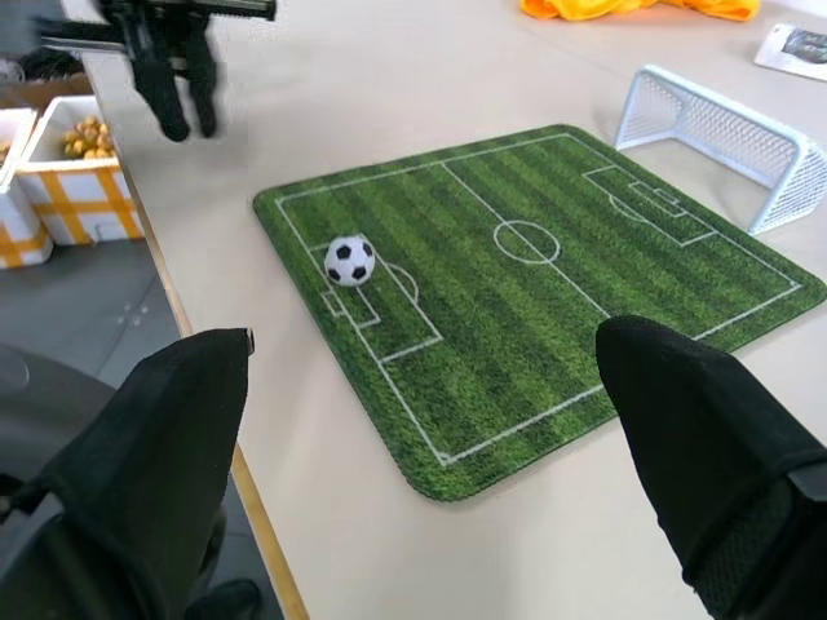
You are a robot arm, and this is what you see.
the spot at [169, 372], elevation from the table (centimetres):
10.3
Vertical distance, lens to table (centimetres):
16.2
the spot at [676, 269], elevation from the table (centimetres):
0.0
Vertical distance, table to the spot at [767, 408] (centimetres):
10.8
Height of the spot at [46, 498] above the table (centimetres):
10.6
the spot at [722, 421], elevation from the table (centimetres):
10.6
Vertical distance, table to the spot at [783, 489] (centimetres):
10.8
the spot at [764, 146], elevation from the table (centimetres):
2.0
